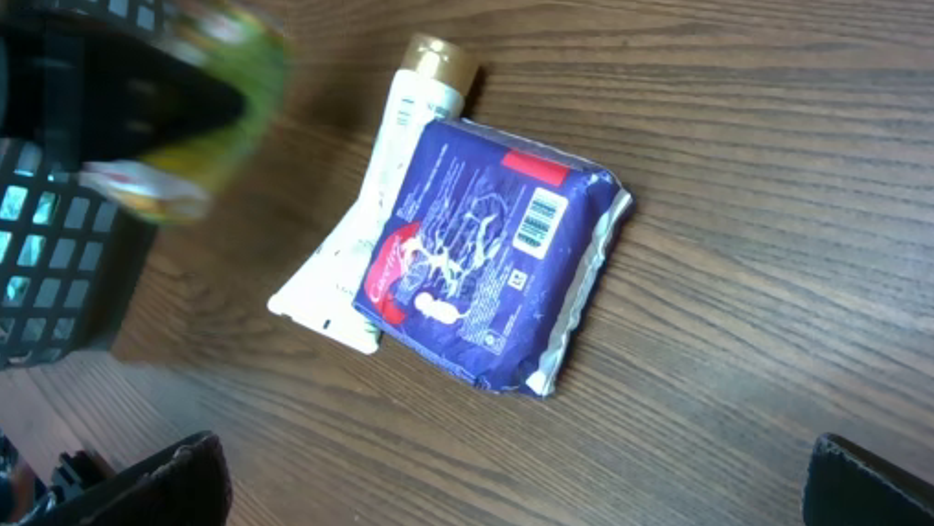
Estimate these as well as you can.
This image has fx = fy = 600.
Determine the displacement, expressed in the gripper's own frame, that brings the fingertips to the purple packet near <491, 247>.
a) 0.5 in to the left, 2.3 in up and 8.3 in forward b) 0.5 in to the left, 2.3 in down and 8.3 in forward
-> b
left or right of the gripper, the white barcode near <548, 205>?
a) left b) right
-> b
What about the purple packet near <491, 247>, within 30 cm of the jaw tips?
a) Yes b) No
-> a
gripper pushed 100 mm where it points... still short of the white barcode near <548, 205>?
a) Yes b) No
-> a
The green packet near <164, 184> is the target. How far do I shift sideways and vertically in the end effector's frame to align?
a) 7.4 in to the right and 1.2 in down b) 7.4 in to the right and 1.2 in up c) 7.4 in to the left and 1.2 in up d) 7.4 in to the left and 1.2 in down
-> d
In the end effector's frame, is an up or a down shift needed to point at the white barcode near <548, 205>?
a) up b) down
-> b
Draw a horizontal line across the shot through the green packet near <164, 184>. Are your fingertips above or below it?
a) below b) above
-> a
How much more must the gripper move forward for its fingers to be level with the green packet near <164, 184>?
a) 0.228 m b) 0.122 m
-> a
